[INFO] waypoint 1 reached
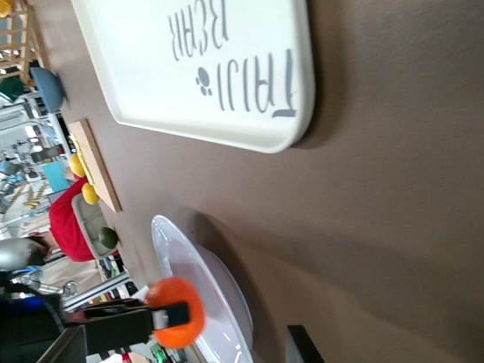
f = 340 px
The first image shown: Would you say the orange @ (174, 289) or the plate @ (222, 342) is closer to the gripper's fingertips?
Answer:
the orange
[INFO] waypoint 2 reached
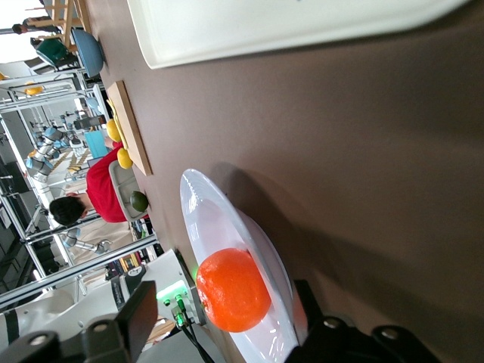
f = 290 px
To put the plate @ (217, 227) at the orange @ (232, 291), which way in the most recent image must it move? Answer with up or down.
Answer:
down
